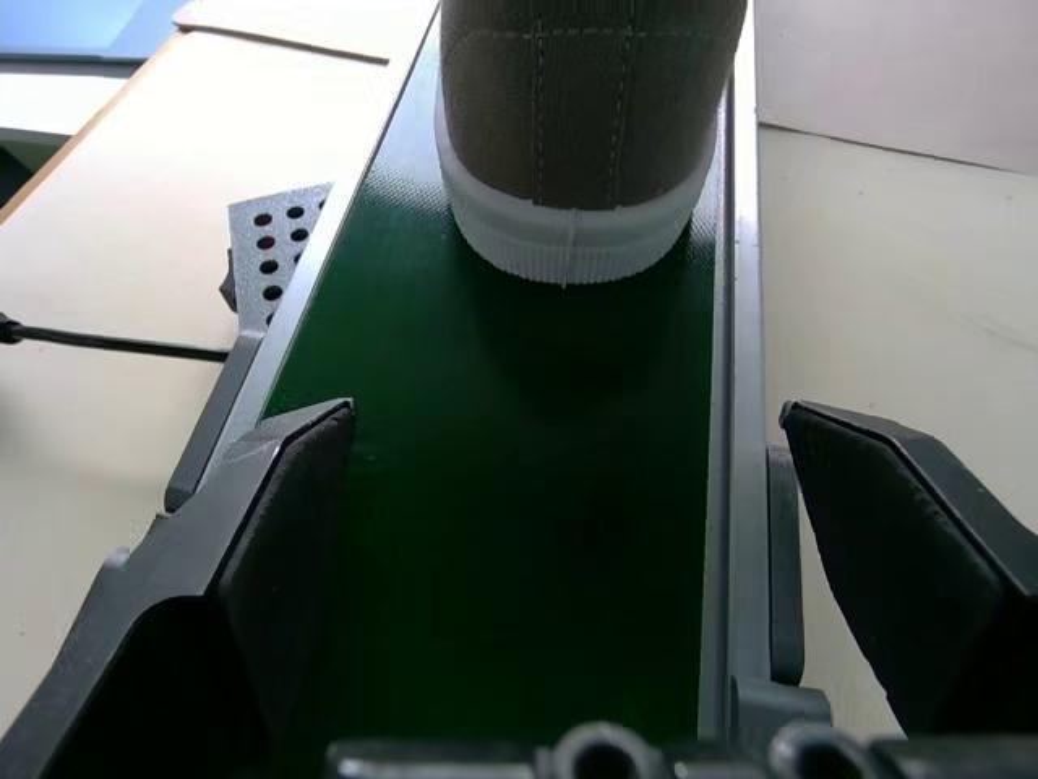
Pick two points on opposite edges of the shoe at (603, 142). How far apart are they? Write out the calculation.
Real size ~ 5.2 cm
Endpoints: (437, 142), (714, 142)
Size in the image = 714 - 437 = 277 px
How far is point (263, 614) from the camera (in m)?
0.066
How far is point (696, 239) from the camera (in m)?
0.137
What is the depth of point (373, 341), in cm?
12.5
